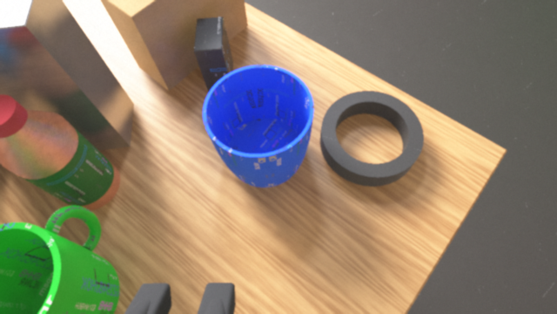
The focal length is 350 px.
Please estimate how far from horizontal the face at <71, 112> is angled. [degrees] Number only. 90
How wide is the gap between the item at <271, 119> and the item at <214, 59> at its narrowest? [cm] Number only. 4.5
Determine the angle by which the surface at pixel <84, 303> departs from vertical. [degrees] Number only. 1
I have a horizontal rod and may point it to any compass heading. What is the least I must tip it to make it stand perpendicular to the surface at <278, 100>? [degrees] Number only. 5
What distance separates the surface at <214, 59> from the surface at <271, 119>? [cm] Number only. 9.0
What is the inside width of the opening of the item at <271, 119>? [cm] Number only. 9.3
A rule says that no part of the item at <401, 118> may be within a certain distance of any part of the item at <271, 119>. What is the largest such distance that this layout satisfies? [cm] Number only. 1.5
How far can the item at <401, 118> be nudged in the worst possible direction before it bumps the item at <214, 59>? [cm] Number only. 11.9
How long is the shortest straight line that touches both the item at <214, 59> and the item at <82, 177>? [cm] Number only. 13.6
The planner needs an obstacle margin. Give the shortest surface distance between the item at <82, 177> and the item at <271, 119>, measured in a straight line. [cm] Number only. 11.1
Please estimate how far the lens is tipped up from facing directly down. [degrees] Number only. 27
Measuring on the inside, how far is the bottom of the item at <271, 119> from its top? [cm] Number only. 7.8
